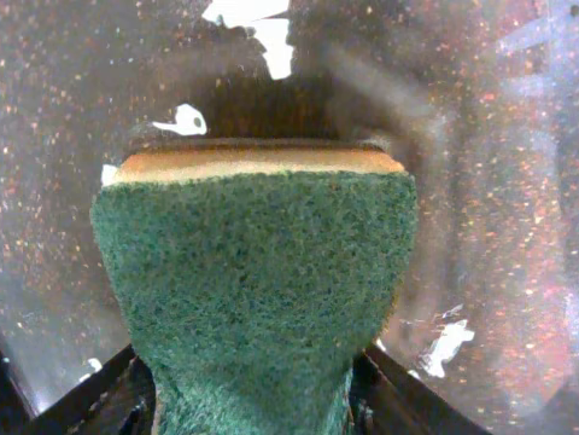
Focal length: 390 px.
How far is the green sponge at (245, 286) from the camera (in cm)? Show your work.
Real size ≈ 5.2 cm
Edge pixels: (112, 286), (396, 286)
Size in the image = 396 − 112 = 284 px
Depth = focal length × real size ÷ size in the image = 390 × 5.2 ÷ 284 = 7.1 cm
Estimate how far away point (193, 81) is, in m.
0.085
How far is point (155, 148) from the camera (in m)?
0.087
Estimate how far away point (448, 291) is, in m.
0.100
